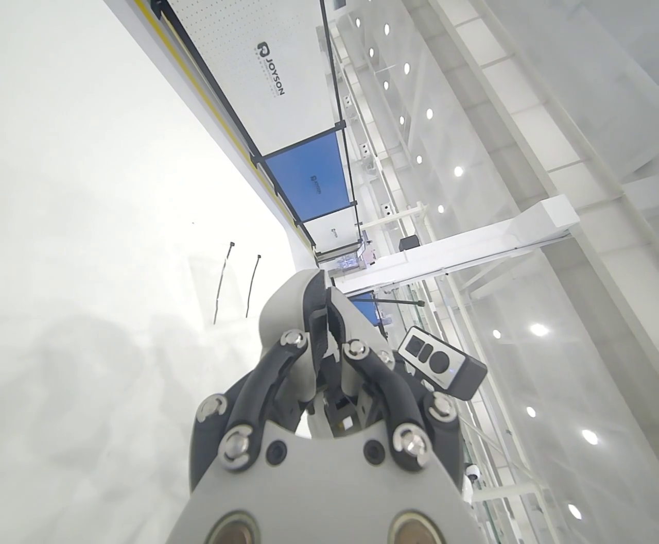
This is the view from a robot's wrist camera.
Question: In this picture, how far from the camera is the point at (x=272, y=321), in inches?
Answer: 4.0 in.

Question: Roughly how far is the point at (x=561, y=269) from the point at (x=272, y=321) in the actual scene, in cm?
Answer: 390.6 cm.

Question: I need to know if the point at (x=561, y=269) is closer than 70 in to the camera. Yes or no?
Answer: No.

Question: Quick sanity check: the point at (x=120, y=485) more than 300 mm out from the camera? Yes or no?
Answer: No.

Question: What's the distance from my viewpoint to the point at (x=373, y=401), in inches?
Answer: 3.0 in.

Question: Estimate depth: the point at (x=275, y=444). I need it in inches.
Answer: 2.4 in.

